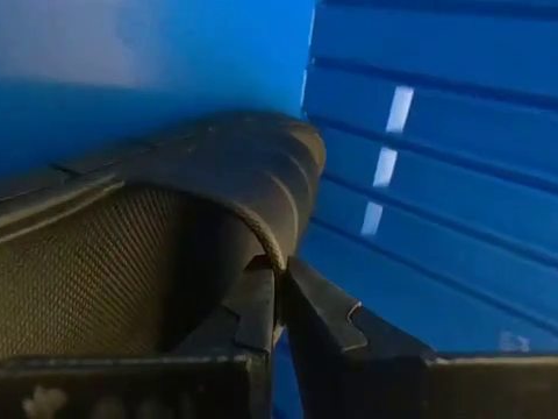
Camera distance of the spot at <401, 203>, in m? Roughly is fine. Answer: 0.19 m
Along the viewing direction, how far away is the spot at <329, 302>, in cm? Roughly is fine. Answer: 8 cm
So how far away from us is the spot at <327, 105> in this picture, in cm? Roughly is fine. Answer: 19 cm
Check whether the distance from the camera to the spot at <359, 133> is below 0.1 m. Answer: Nope
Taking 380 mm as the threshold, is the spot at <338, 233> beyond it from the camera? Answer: Nope
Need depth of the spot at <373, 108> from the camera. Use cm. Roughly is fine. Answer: 18 cm
